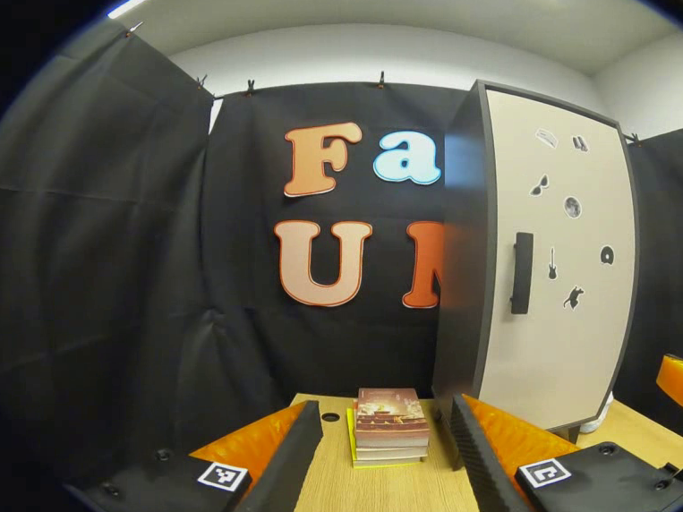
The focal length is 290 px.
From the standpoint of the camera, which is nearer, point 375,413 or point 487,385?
point 487,385

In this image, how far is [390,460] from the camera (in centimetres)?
50.7

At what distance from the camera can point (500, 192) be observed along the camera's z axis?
0.420 meters

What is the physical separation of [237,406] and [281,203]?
87.2cm

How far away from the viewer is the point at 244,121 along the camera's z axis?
1.020 meters

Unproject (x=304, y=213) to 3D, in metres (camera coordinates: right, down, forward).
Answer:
(-0.129, -0.167, 0.976)

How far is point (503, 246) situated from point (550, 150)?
0.811 feet

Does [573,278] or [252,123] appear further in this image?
[252,123]

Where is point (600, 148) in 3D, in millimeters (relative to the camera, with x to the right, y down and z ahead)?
(534, -284, 379)

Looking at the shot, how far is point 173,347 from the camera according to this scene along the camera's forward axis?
773 millimetres

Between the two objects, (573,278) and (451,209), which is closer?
(573,278)

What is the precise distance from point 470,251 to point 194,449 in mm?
1116

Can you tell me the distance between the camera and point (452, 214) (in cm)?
67.9

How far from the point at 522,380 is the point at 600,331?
20.9cm

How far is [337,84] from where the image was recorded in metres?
0.997

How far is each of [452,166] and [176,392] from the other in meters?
1.141

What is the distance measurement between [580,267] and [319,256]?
764 millimetres

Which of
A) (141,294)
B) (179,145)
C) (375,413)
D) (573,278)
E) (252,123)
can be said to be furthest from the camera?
(252,123)

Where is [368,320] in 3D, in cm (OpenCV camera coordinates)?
(8.6, 24.3, 92.0)

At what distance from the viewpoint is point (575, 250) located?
39.3 centimetres

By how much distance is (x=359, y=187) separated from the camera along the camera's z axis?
37.65 inches

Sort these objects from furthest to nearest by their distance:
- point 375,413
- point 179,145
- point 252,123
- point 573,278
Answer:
1. point 252,123
2. point 179,145
3. point 375,413
4. point 573,278

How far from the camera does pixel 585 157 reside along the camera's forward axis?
1.269 feet
